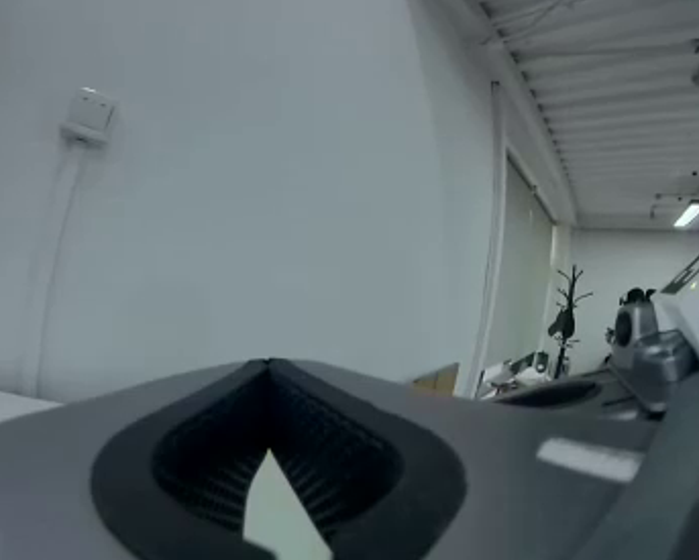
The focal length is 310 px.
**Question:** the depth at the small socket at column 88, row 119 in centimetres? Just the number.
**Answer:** 33.6

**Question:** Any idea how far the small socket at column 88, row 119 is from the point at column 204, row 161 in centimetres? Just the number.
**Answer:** 23.6

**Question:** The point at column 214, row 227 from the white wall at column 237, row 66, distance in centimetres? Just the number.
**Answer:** 37.0

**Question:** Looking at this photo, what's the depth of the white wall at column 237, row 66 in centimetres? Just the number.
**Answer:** 53.2

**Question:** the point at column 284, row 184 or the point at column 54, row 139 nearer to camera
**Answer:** point at column 54, row 139

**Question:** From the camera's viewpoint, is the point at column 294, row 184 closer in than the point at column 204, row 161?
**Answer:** No

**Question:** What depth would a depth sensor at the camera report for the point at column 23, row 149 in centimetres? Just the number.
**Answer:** 28.2

